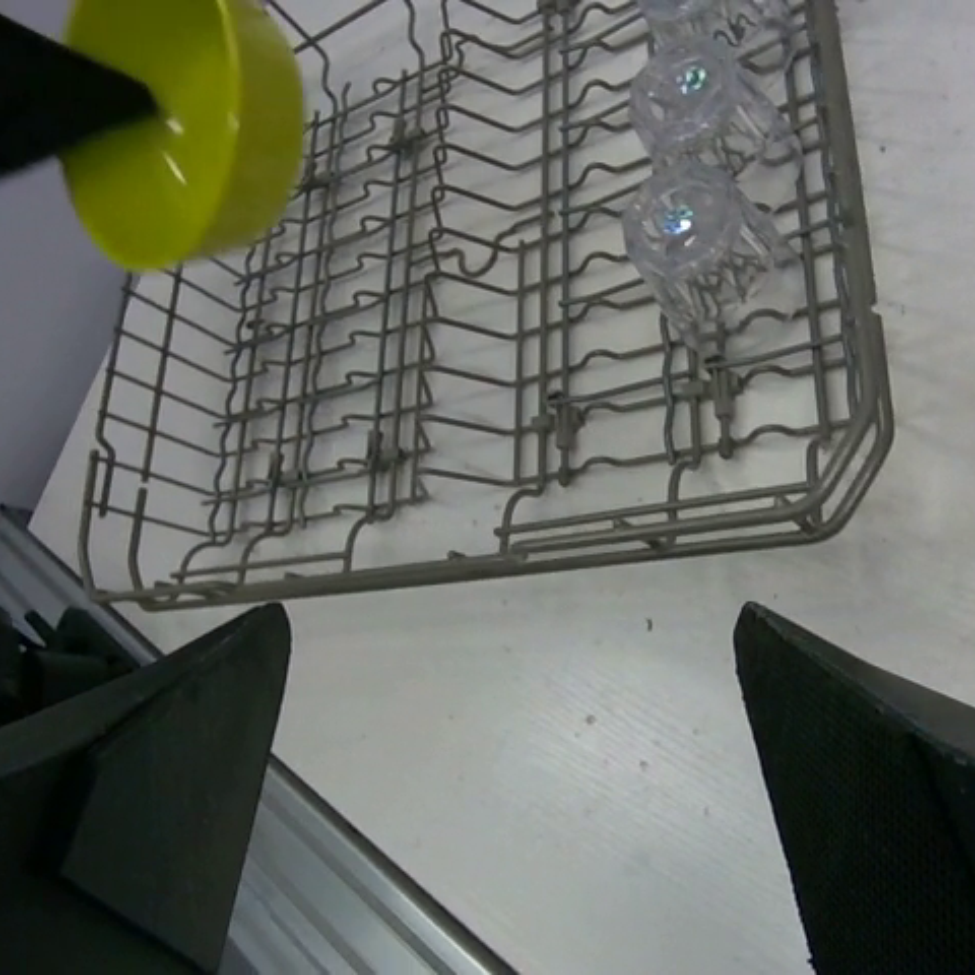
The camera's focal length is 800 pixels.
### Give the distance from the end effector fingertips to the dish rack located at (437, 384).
About 331 mm straight-line.

